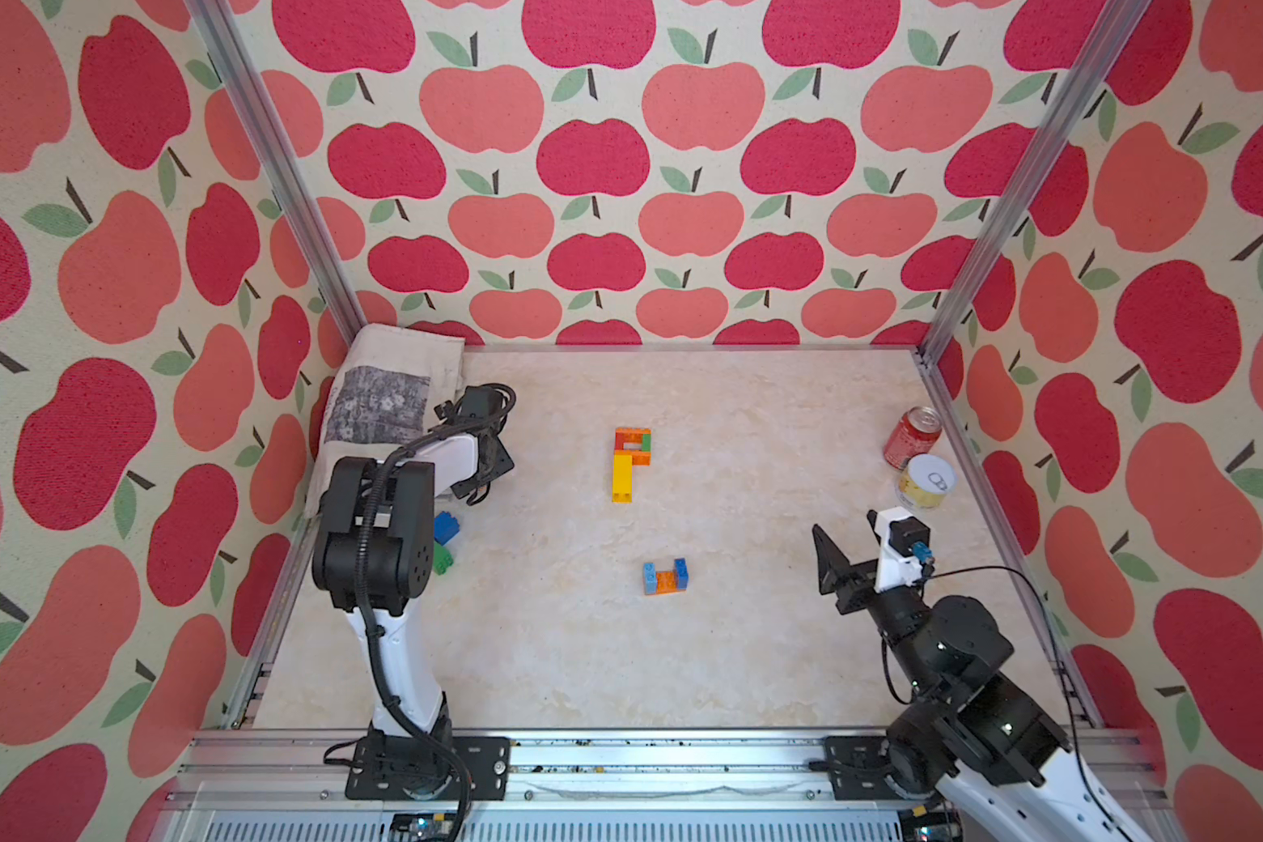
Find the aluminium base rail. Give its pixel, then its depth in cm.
(570, 801), 73.5 cm
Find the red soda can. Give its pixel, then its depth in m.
(917, 431), 0.965 m
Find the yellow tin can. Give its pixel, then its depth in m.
(924, 482), 0.962 m
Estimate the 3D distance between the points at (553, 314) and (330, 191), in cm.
45.6
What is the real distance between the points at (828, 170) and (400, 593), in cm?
92.0
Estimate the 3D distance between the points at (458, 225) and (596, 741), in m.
0.86
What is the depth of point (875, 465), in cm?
105.9
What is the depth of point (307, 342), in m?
1.08
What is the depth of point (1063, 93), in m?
0.87
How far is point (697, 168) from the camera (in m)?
1.00
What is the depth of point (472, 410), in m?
0.85
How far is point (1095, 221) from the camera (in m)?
0.85
